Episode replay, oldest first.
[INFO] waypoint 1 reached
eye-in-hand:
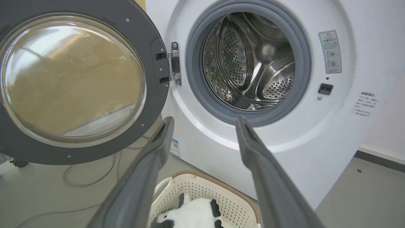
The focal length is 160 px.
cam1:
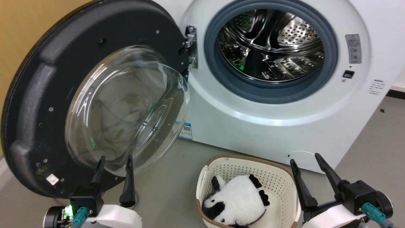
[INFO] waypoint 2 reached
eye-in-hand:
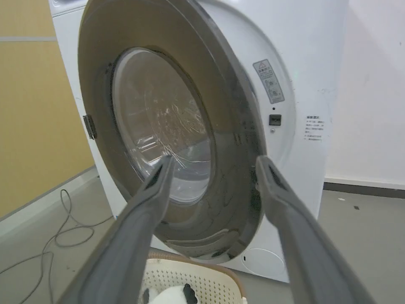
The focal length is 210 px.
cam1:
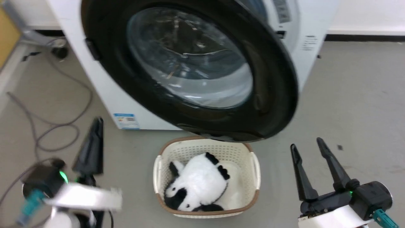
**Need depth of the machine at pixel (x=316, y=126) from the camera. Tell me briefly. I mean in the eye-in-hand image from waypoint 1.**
That's 14.2 in.

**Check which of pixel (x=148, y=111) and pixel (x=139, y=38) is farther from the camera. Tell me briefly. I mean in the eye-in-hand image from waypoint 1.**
It's pixel (x=148, y=111).

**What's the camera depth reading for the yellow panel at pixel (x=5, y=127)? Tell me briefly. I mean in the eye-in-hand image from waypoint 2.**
Maybe 34.2 in.

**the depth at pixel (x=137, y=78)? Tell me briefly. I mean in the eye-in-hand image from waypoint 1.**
It's about 16.1 in away.

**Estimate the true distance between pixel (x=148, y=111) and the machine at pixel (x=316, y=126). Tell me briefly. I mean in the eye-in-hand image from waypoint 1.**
It comes to 18.4 in.

